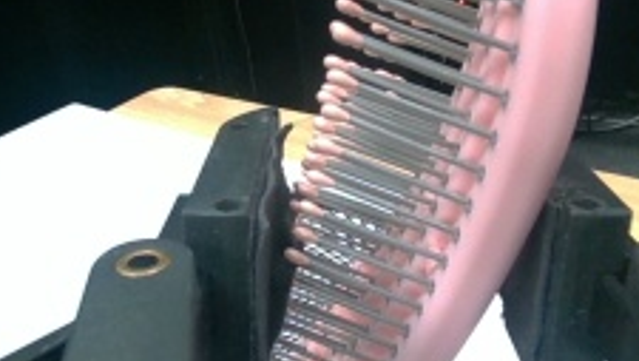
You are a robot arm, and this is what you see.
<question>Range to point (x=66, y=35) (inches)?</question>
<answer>50.9 in</answer>
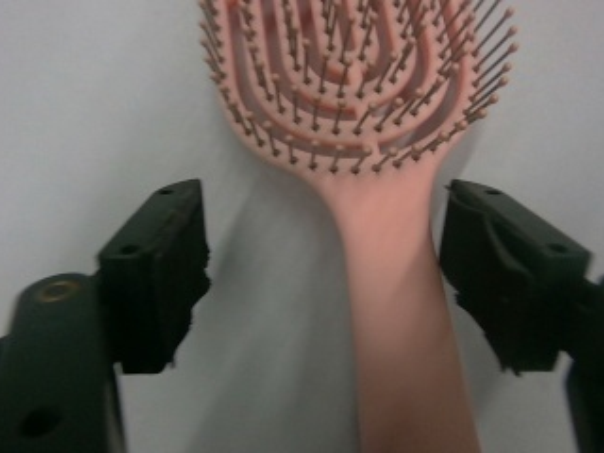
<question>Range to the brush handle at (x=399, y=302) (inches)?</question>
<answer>3.5 in</answer>
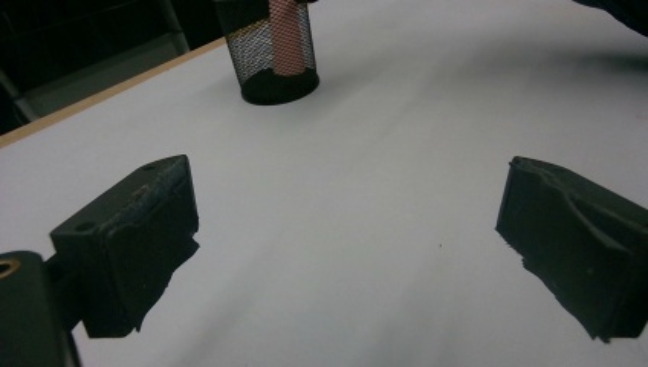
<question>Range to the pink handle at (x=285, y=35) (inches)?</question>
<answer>11.6 in</answer>
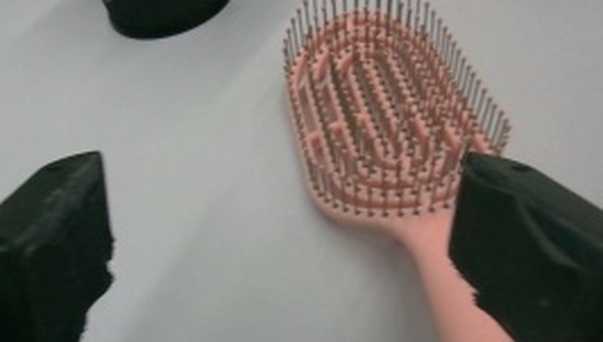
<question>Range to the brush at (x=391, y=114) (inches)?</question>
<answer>8.6 in</answer>
